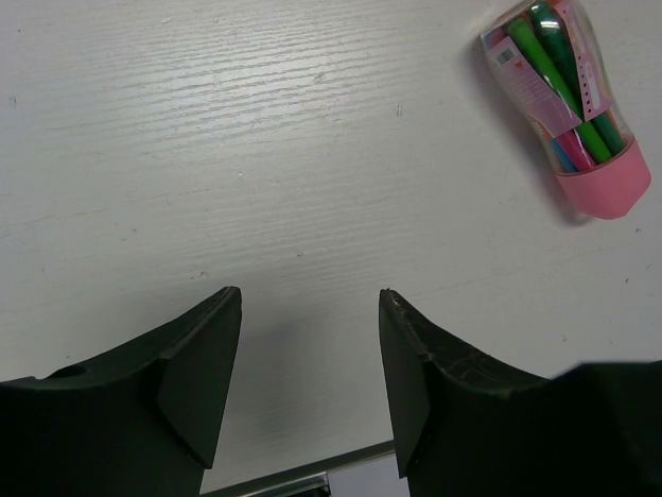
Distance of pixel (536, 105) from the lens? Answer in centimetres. The camera is separated from pixel (536, 105) by 22.2 cm.
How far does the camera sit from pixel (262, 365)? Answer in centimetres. The range from the camera to pixel (262, 365) is 24.4 cm.
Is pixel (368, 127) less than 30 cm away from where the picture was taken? Yes
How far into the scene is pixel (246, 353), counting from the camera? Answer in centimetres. From the viewpoint of this photo, pixel (246, 353) is 24.1 cm away.
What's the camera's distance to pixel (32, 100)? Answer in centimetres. The distance between the lens and pixel (32, 100) is 19.9 cm.
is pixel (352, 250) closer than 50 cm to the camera Yes
